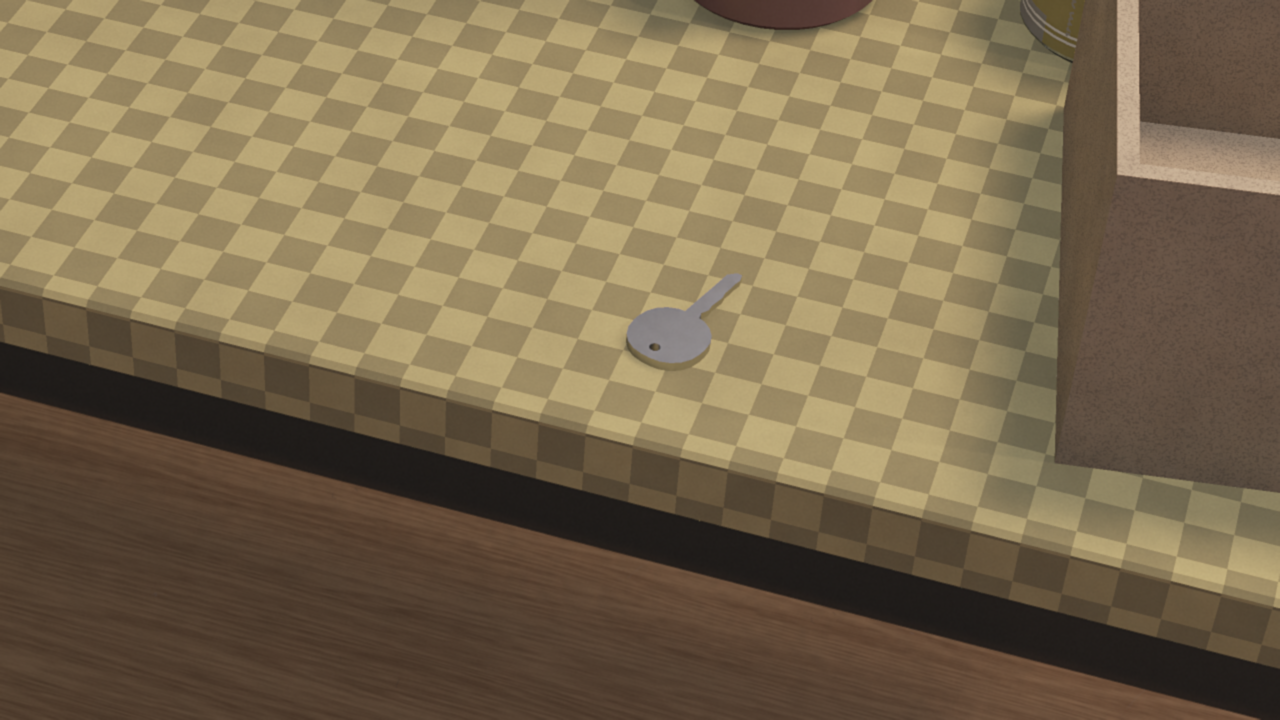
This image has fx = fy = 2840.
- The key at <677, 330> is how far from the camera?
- 96.6cm
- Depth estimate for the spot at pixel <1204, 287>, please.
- 87.8cm
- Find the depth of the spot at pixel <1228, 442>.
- 91.8cm
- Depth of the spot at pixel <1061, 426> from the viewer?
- 92.6cm
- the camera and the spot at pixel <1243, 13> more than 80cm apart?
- yes
